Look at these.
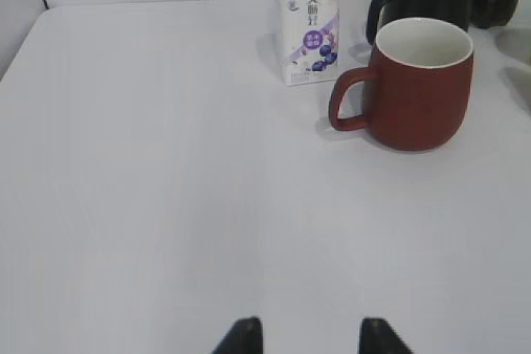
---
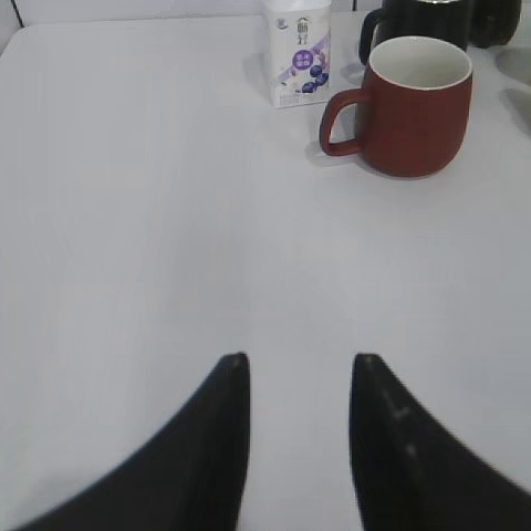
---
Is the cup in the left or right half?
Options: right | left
right
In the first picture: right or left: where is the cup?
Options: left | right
right
